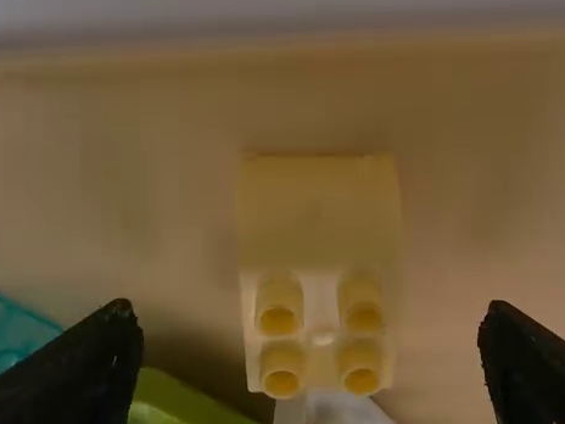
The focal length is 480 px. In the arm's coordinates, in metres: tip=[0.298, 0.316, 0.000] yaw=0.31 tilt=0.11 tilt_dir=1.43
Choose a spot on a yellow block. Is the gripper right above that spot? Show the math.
Yellow block: at (320, 212)
Spot straight below the gripper: (308, 327)
Offset right in the picture ≈ 0.003 m
Offset up in the picture ≈ 0.022 m
Picture right, in the arm's axes = (cos(yaw), sin(yaw)) = (cos(0.31), sin(0.31)) = (0.952, 0.305)
Picture up, in the arm's axes = (-sin(yaw), cos(yaw)) = (-0.305, 0.952)
Move = offset right × picture right + offset up × picture up = 0.003 × (0.952, 0.305) + 0.022 × (-0.305, 0.952) = (-0.004, 0.022) m
New position = tip + move = (0.298, 0.316) + (-0.004, 0.022) = (0.294, 0.338) m
Length of the move = √((-0.004)² + 0.022²) = 0.022 m
Lined up (within 0.02 m)? 0.022 ≥ 0.02, so no
